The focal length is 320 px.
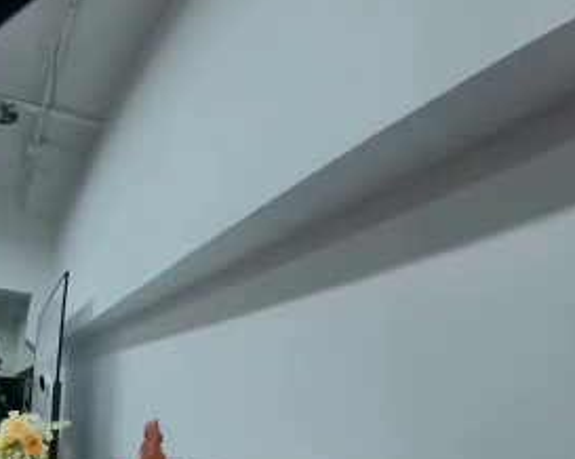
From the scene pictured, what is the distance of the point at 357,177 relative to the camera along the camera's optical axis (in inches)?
25.35

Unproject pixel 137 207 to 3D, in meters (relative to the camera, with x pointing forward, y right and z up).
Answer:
(1.178, -0.572, 0.108)

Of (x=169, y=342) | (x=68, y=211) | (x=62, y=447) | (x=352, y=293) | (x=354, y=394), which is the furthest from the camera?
(x=68, y=211)

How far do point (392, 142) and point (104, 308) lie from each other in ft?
4.07

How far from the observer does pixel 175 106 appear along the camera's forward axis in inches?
45.01

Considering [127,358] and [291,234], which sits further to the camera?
[127,358]

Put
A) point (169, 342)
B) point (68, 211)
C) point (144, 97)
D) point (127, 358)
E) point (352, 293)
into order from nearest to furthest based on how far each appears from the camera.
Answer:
point (352, 293), point (169, 342), point (127, 358), point (144, 97), point (68, 211)

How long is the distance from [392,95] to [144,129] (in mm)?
1146

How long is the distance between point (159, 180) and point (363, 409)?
950 millimetres

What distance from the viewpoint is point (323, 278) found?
0.73 m

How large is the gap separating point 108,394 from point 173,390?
0.69 metres

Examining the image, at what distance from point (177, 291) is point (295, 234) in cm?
52.3

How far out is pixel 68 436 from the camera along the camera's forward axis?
5.343 ft

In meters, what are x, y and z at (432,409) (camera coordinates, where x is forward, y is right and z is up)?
(0.501, 0.263, -0.275)

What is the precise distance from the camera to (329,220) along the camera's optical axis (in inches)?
30.02

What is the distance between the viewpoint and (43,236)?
2753 mm

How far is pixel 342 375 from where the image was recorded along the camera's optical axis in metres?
0.62

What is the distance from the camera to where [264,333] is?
31.01 inches

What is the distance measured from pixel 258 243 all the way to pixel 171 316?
51.4 centimetres

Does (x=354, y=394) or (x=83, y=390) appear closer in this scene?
(x=354, y=394)

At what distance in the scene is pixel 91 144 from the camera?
222.7 cm

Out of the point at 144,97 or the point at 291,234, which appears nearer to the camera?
the point at 291,234

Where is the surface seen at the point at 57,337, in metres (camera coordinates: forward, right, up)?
(1.142, -1.040, -0.482)
